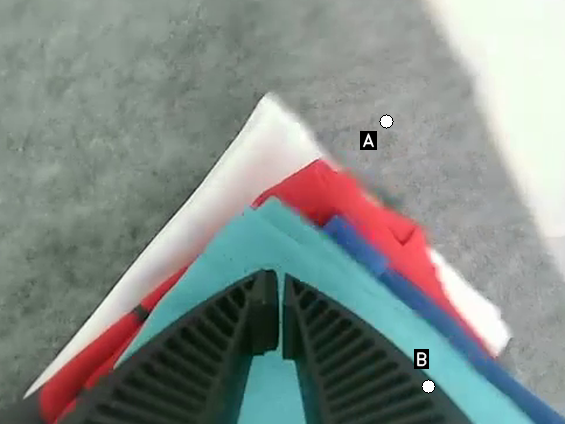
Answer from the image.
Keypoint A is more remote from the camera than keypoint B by 160 millimetres.
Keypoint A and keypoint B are 177 millimetres apart.
